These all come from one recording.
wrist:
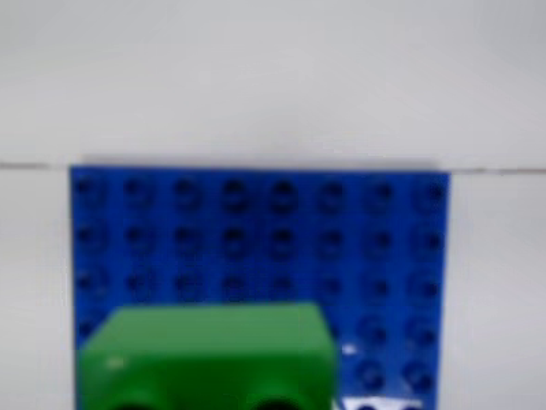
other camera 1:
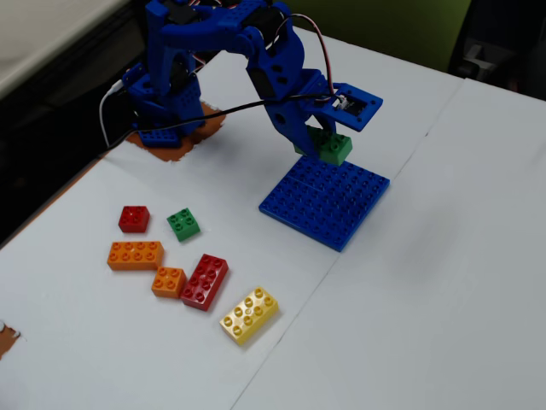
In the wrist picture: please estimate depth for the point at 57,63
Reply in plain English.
I'd say 347 mm.
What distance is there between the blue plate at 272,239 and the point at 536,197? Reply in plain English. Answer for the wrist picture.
It comes to 81 mm.
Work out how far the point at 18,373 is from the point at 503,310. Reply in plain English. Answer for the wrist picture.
Roughly 146 mm in a straight line.
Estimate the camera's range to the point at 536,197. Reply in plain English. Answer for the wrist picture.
355 mm.
